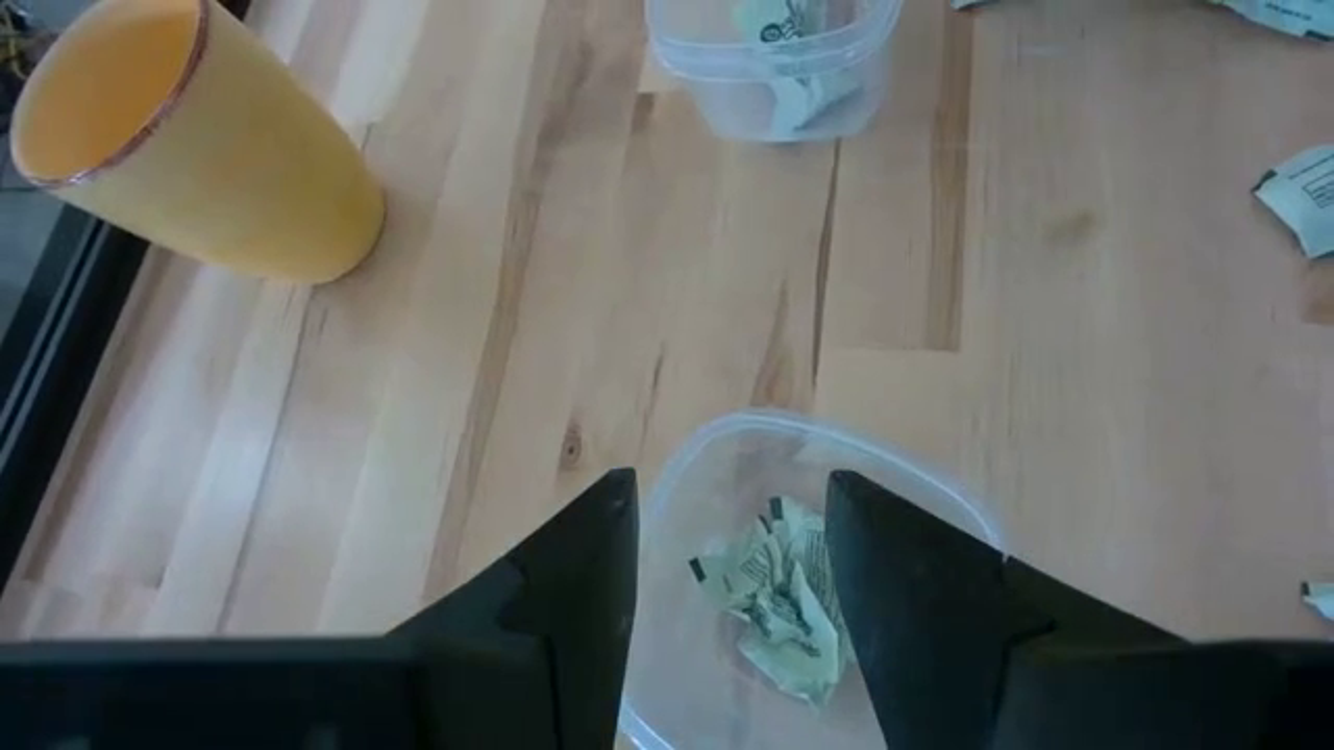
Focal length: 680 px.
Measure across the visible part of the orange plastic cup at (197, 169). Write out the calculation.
Physical span ≈ 8.1 cm
Edge pixels: (162, 244), (259, 41)
Apparent span = sqrt((259 - 162)^2 + (244 - 41)^2) = 225 px
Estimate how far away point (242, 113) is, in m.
0.23
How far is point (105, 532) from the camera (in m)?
0.30
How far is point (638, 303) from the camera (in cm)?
25.2
